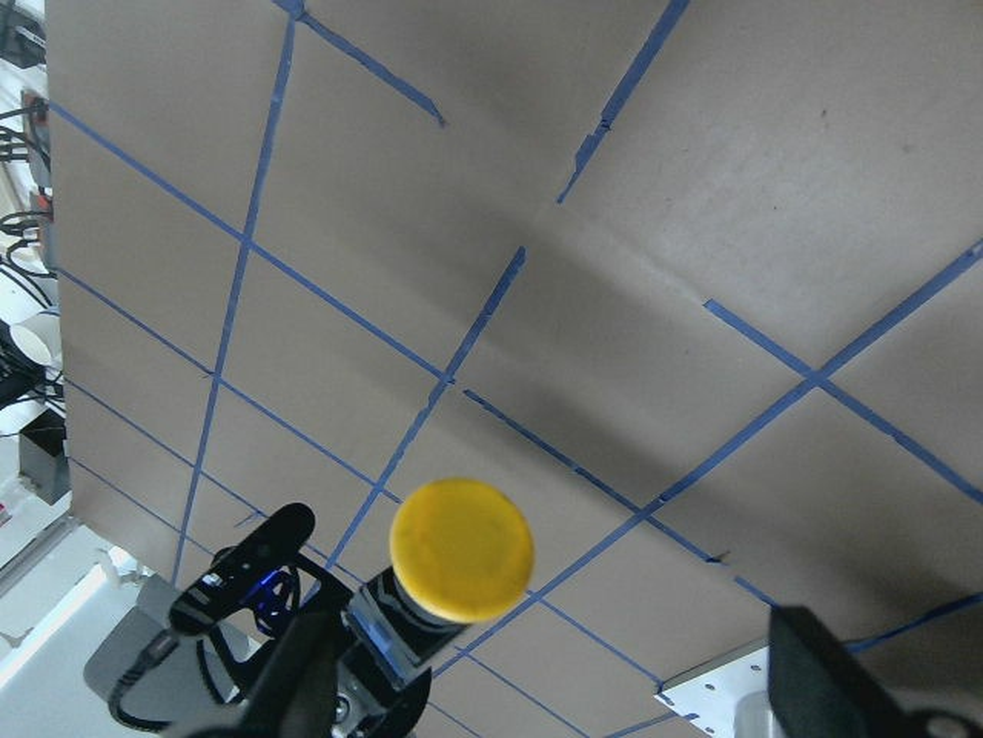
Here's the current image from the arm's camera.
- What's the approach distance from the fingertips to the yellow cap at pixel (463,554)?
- Roughly 10.7cm.
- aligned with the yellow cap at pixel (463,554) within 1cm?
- No
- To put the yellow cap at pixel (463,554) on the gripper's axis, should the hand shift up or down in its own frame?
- Down.
